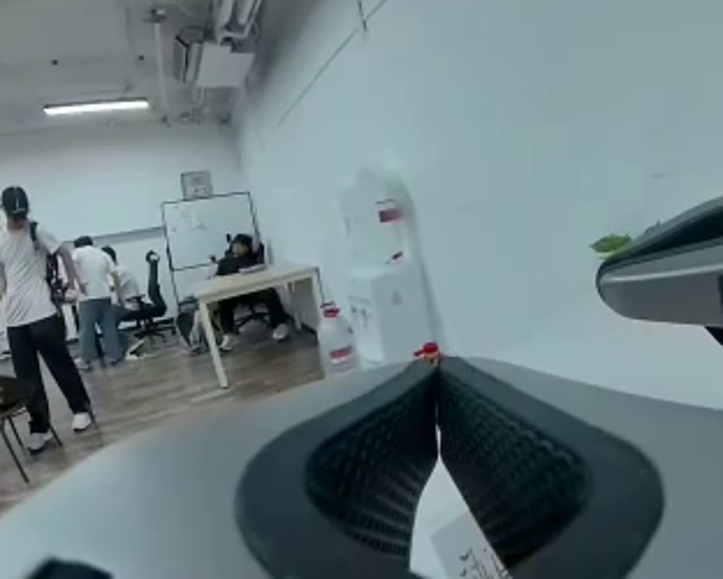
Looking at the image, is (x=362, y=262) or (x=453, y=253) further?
(x=362, y=262)

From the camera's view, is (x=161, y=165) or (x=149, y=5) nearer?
(x=149, y=5)

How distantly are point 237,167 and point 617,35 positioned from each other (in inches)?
193.86

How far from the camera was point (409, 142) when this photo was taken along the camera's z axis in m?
1.43

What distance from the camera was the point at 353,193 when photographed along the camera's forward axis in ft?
5.00

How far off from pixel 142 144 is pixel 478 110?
4652 mm

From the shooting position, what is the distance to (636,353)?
32.42 inches

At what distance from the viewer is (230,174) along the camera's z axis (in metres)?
4.71

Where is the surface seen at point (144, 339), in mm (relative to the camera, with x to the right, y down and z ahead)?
(-2482, 658, 3967)

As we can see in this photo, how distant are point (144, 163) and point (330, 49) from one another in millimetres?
3519

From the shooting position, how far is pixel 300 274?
2.78 m

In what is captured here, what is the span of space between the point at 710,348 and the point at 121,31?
14.344 feet

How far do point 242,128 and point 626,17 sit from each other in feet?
14.67

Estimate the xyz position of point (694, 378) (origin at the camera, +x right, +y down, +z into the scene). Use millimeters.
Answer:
(821, 289, 683)

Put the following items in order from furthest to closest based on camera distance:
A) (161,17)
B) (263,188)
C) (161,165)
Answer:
(161,165) → (263,188) → (161,17)

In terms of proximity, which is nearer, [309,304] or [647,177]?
[647,177]

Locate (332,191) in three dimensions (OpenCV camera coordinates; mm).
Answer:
(-200, -629, 2234)

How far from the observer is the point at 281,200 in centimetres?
325.9

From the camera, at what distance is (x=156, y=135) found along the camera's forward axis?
4160 millimetres

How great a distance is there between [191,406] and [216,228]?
7.885ft

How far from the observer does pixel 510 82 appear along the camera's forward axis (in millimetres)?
907

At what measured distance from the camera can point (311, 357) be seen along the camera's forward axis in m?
2.87

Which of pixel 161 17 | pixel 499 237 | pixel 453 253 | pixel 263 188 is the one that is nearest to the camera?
pixel 499 237
